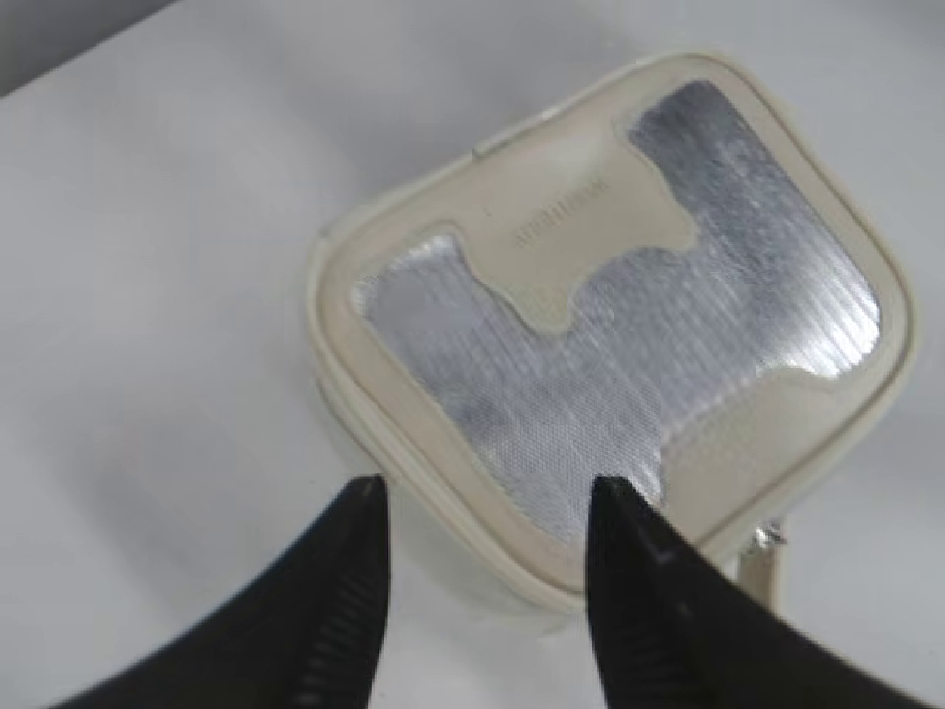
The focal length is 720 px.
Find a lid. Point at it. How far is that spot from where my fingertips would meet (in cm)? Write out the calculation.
Where the fingertips would meet: at (489, 545), depth ~ 12.0 cm
Lid: at (638, 291), depth ~ 24.3 cm
Ahead = object depth - fingertip depth = 24.3 - 12.0 = 12.3 cm
Right of the fingertips ~ 5.3 cm
Down from the fingertips ~ -4.8 cm
Distance = sqrt(ahead**2 + right**2 + down**2) = sqrt(12.3**2 + 5.3**2 + (-4.8)**2) = 14.2 cm
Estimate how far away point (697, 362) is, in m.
0.236
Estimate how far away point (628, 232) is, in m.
0.250
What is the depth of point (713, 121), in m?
0.270
